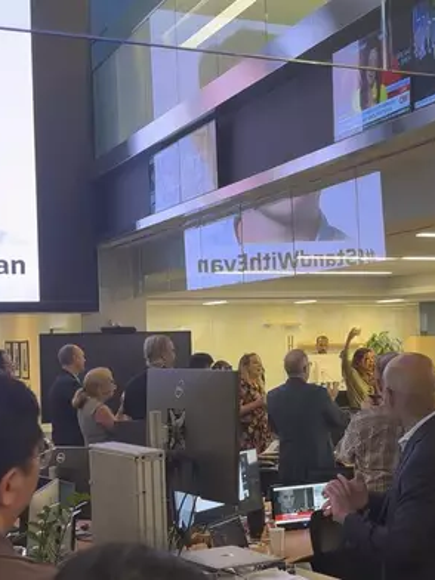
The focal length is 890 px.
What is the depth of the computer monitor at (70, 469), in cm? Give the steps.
Opposite edges: (79, 446), (79, 492)
True size ≈ 21.3 cm
Apparent size = 492 - 446 = 46 px
Distance from the camera = focal length · true size / apparent size = 890 · 21.3 / 46 = 412.1 cm
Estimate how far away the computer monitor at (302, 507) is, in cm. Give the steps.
Opposite edges: (271, 500), (325, 500)
True size ≈ 26.4 cm
Apparent size = 325 - 271 = 54 px
Distance from the camera = focal length · true size / apparent size = 890 · 26.4 / 54 = 435.1 cm
